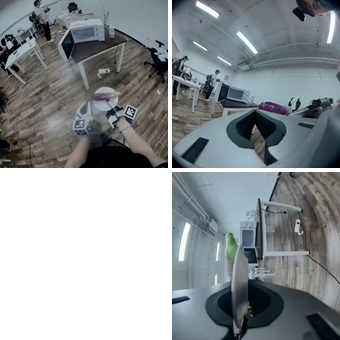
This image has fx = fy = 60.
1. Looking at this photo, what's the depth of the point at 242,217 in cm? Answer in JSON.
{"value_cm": 295}
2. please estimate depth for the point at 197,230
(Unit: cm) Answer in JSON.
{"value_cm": 222}
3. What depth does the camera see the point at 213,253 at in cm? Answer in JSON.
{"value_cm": 387}
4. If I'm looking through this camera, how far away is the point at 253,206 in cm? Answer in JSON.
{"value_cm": 222}
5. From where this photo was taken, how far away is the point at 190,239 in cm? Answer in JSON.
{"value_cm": 189}
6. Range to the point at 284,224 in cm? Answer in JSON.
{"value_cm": 143}
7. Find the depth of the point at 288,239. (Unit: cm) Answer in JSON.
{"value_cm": 135}
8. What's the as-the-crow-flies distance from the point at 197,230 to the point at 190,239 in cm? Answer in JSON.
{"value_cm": 62}
